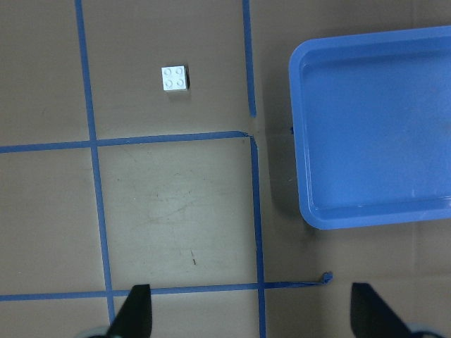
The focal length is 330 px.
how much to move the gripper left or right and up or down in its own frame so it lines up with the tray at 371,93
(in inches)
8 to the right and 5 up
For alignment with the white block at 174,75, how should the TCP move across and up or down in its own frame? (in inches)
3 to the left and 6 up
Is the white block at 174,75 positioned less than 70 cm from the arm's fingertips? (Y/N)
Y
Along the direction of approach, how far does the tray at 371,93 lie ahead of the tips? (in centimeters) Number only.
33
